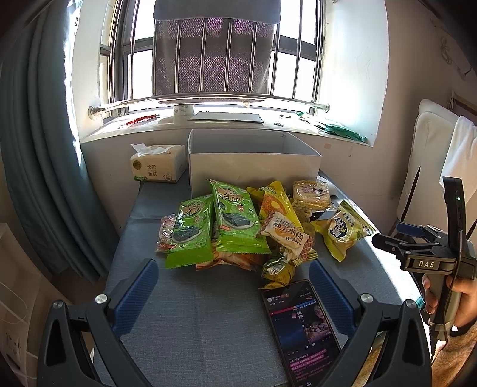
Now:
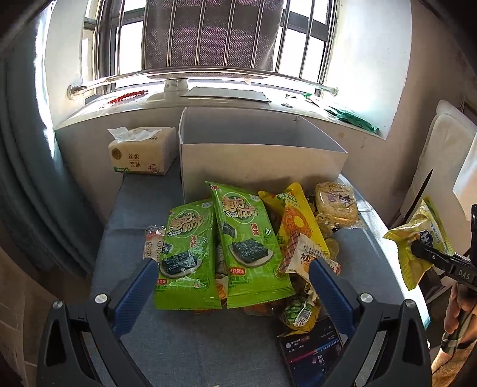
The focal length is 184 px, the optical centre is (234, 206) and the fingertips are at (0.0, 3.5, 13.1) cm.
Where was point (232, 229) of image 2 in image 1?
[223, 205]
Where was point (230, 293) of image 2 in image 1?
[219, 241]
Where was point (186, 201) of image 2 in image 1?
[193, 197]
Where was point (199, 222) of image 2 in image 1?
[202, 207]
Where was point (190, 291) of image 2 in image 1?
[193, 250]
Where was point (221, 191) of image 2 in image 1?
[217, 184]
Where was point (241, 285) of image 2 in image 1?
[227, 237]
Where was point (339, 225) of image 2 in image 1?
[311, 209]
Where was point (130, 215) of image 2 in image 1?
[148, 210]
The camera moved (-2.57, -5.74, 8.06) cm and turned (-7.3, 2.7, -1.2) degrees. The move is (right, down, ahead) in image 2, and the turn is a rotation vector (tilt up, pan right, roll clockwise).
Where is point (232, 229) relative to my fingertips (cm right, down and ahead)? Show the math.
In image 1: (223, 205)
Lens distortion: small
With the camera's turn undone = (223, 205) rotated by (7.3, -2.7, 1.2) degrees = (214, 181)
Disparity in y = 181 − 229 = -48 px
Pixels from centre = 181 − 206 = -25 px
Depth = (focal length × move down − pixels from centre × move ahead) ÷ disparity = (184 × (-5.74) − (-25) × 8.06) ÷ (-48) = (-1056.16 − (-201.5)) ÷ (-48) = -854.66 ÷ (-48) = 17.8 cm
Right of the camera = (x − centre x) × depth ÷ focal length = (232 − 234) × 17.8 ÷ 184 = -0.2 cm
Down from the camera = (y − centre y) × depth ÷ focal length = (229 − 206) × 17.8 ÷ 184 = 2.2 cm
Offset = (right, down, depth) − fingertips = (-0.2, 2.2, 17.8) − (0.0, 3.5, 13.1) = (-0.2, -1.3, 4.7) cm
Between the fingers? no
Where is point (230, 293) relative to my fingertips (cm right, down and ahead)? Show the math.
In image 1: (219, 241)
Lens distortion: too large to triangulate
Estimated depth ≈ 13.6 cm
Right of the camera ≈ -0.4 cm
Down from the camera ≈ 7.1 cm
Offset = (right, down, depth) − fingertips = (-0.4, 7.1, 13.6) − (0.0, 3.5, 13.1) = (-0.4, 3.6, 0.5) cm
Between the fingers? no
